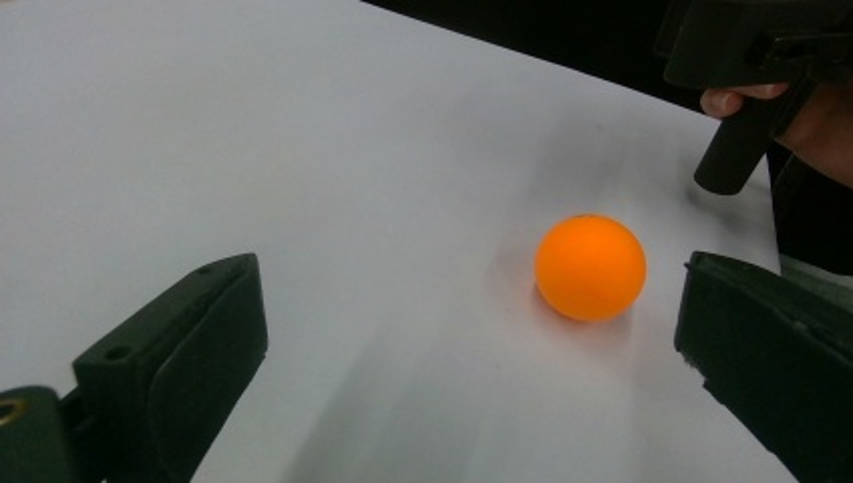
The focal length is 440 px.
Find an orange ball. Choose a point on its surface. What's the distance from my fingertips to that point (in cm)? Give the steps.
Where the fingertips would meet: pixel (463, 270), depth ~ 11.4 cm
Orange ball: pixel (590, 258), depth ~ 15.2 cm
Ahead = object depth - fingertip depth = 15.2 - 11.4 = 3.8 cm
Right of the fingertips ~ 4.7 cm
Down from the fingertips ~ -0.2 cm
Distance = sqrt(ahead**2 + right**2 + down**2) = sqrt(3.8**2 + 4.7**2 + (-0.2)**2) = 6.0 cm
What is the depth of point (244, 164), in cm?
21.3
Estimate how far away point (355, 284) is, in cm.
17.0
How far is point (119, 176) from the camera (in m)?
0.193
